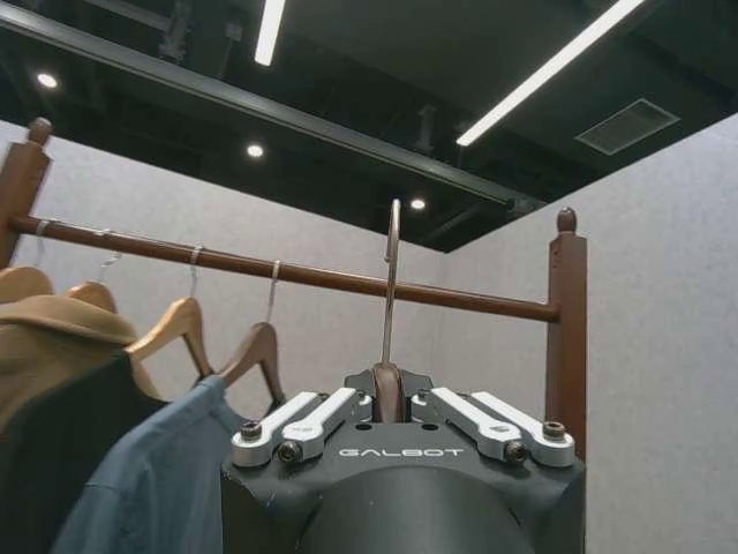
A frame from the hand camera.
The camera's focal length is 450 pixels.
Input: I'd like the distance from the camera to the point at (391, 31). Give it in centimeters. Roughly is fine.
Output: Somewhere near 308 cm.
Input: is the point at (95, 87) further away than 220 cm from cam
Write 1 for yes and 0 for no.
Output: 1
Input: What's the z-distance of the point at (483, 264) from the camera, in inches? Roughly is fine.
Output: About 87 in.
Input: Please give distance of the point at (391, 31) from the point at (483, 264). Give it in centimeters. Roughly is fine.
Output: They're about 189 cm apart.
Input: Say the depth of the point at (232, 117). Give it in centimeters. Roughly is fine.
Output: Roughly 482 cm from the viewpoint.
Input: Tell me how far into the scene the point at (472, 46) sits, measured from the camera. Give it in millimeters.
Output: It's about 3085 mm away.
